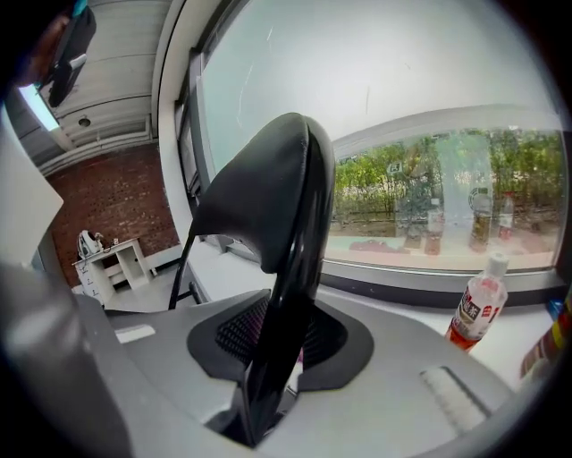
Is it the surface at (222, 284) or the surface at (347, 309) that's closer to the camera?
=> The surface at (347, 309)
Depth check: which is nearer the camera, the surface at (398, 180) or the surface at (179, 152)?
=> The surface at (398, 180)
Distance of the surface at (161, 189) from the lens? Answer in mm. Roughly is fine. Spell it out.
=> Two thousand twenty-two millimetres
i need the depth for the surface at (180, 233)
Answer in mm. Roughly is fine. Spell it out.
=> One thousand four hundred ninety-one millimetres
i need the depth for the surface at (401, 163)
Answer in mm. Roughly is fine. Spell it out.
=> Two hundred forty-nine millimetres
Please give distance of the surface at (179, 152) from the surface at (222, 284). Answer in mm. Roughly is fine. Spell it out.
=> One thousand eight hundred seventy-six millimetres
